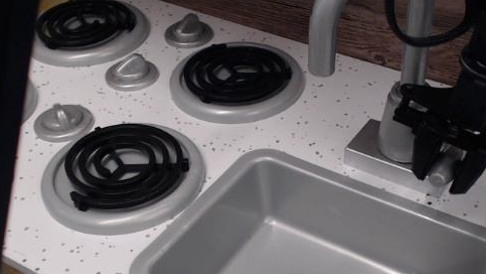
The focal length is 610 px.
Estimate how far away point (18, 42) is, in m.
0.13
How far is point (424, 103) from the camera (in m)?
0.43
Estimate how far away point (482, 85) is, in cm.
39.7
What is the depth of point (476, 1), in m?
0.37
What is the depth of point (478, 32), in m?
0.38
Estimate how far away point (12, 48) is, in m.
0.13
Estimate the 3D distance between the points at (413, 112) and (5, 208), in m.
0.34
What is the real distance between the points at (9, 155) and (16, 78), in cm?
1.9
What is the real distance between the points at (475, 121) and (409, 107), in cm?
5.6
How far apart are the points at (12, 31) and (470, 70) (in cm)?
30.7
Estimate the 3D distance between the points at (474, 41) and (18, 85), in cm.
30.8
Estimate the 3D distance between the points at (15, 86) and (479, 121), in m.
0.33
